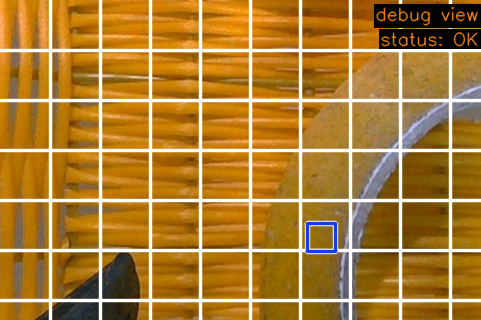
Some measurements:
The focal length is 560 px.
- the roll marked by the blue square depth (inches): 4
